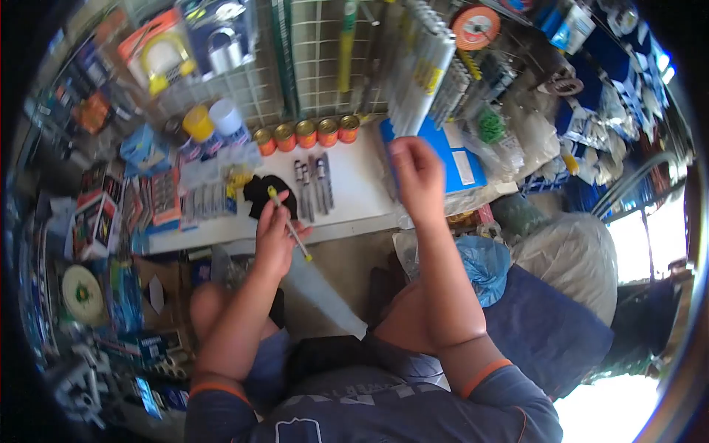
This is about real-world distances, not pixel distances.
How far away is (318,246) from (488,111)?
77.3cm

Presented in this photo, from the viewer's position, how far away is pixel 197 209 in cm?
46.9

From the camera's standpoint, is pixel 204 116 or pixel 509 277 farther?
pixel 509 277

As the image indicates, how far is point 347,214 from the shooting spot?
1.852 ft

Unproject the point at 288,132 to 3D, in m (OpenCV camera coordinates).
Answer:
(-0.174, -0.219, 0.548)

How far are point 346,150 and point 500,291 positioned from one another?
67.0 cm

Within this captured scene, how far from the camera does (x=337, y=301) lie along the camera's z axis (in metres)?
0.828

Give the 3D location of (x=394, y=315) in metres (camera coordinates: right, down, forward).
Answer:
(0.084, 0.212, 0.448)

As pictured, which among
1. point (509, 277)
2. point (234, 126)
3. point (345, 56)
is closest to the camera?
point (345, 56)

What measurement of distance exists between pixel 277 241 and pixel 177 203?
35.0 centimetres

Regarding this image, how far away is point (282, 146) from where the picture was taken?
56.7cm

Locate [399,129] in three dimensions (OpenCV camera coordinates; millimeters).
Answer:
(89, -175, 428)

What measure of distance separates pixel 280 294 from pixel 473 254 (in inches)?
27.58

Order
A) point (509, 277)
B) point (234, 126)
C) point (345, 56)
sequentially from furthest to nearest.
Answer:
point (509, 277) → point (234, 126) → point (345, 56)

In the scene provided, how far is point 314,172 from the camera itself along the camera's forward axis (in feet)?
1.876

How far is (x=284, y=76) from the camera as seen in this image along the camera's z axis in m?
0.367

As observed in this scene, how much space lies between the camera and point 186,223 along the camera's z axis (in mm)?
493

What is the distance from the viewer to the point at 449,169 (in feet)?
1.835

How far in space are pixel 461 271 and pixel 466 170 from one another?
0.356m

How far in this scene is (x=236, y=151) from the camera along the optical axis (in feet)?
1.578

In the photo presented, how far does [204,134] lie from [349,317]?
767mm

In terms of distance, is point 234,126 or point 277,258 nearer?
point 277,258
